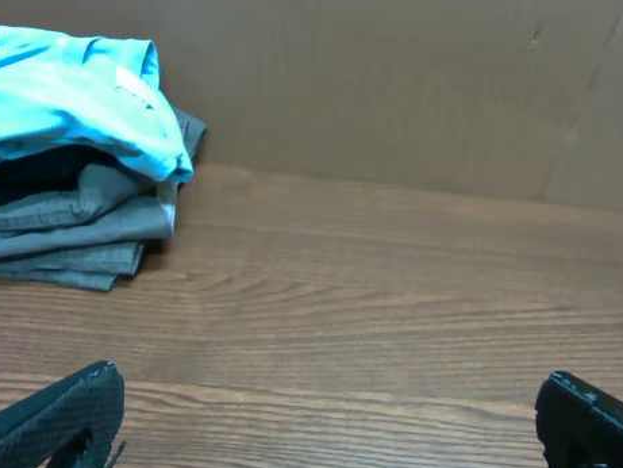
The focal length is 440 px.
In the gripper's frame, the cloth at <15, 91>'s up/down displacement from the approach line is 0.9 in up.
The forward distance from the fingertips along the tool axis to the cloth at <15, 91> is 10.8 in.
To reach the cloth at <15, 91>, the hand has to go left.
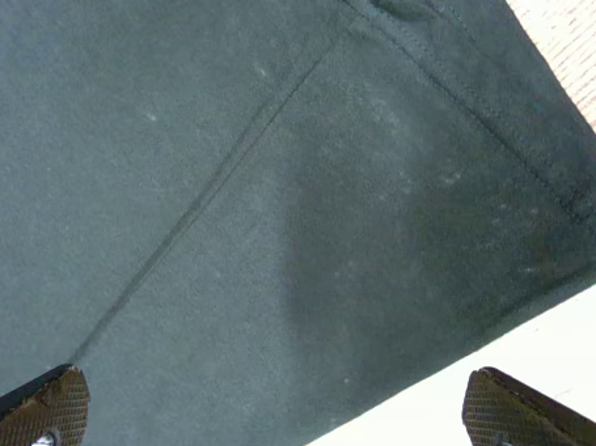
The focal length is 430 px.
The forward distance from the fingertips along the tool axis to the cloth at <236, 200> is 4.9 in.
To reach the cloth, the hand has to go left.
